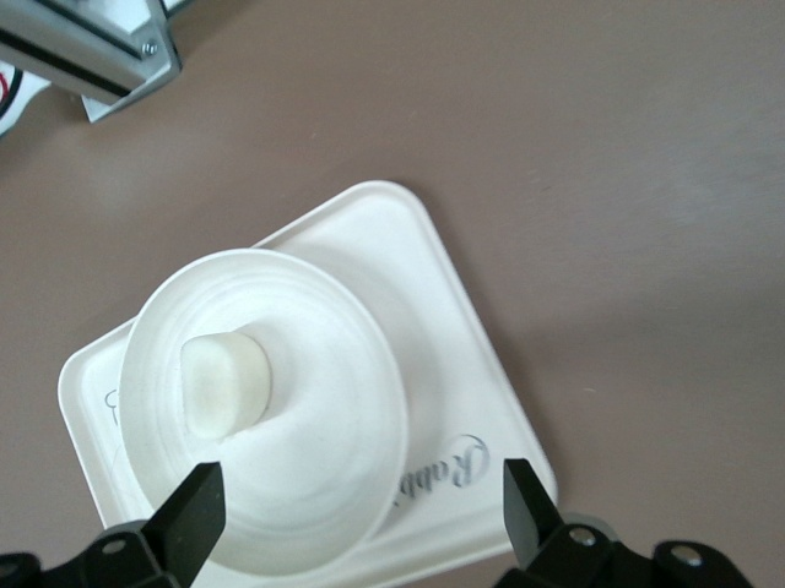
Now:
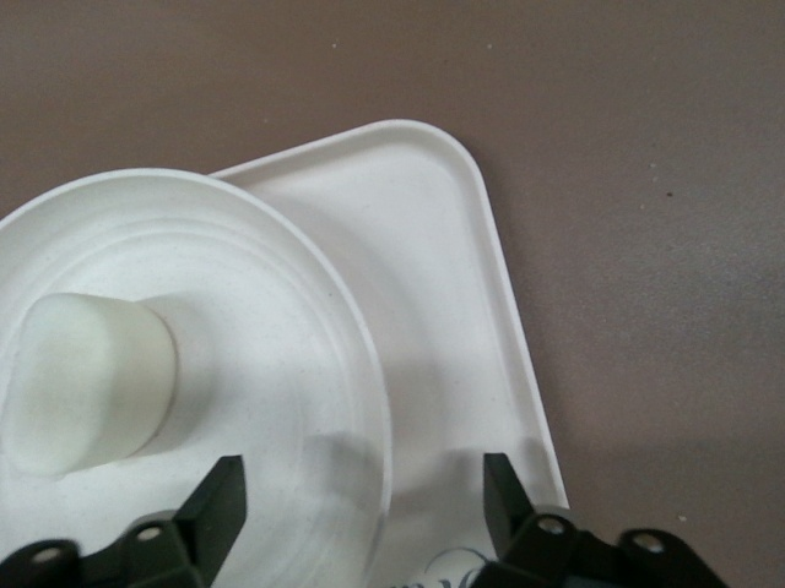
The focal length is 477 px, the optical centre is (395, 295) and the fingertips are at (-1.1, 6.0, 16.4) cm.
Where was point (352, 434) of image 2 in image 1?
[381, 382]
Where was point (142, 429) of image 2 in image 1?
[259, 405]
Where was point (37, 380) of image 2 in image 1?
[198, 388]
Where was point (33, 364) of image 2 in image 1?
[193, 380]
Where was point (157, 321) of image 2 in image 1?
[250, 340]
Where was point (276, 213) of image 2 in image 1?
[304, 262]
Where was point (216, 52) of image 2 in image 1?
[240, 156]
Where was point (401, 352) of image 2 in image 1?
[401, 326]
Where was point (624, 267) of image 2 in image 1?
[527, 242]
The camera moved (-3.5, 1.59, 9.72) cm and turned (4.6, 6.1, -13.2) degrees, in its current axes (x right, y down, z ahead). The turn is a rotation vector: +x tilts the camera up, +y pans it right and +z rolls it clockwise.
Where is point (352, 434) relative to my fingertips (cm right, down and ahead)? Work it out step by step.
Same point in image 1: (381, 382)
Lens distortion: small
Without the rotation = (381, 382) rotated by (-4.6, -6.1, 13.2) degrees = (305, 412)
Parallax in x = 305 - 352 = -47 px
Pixels from centre = 305 - 395 = -90 px
Depth = (focal length × move right - pixels from centre × move ahead) / parallax = (477 × (-3.5) - (-90) × 9.72) / (-47) = (-1669.5 - (-874.8)) / (-47) = -794.7 / (-47) = 16.9 cm
Right of the camera = (x - centre x) × depth / focal length = (352 - 395) × 16.9 / 477 = -1.5 cm
Down from the camera = (y - centre y) × depth / focal length = (434 - 295) × 16.9 / 477 = 4.9 cm
From the fingertips = (right, down, depth) - fingertips = (-1.5, 4.9, 16.9) - (-1.1, 6.0, 16.4) = (-0.4, -1.1, 0.5) cm
Is that point where the fingertips would close? maybe
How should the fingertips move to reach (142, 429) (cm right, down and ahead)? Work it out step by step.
Same point in image 1: (259, 405)
Lens distortion: small
Without the rotation = (259, 405) rotated by (-4.6, -6.1, 13.2) degrees = (171, 409)
Parallax in x = 171 - 142 = 29 px
Pixels from centre = 171 - 395 = -224 px
Depth = (focal length × move right - pixels from centre × move ahead) / parallax = (477 × (-3.5) - (-224) × 9.72) / 29 = (-1669.5 - (-2177.28)) / 29 = 507.78 / 29 = 17.5 cm
Right of the camera = (x - centre x) × depth / focal length = (142 - 395) × 17.5 / 477 = -9.3 cm
Down from the camera = (y - centre y) × depth / focal length = (429 - 295) × 17.5 / 477 = 4.9 cm
From the fingertips = (right, down, depth) - fingertips = (-9.3, 4.9, 17.5) - (-1.1, 6.0, 16.4) = (-8.2, -1.1, 1.1) cm
Is that point where the fingertips would close? no
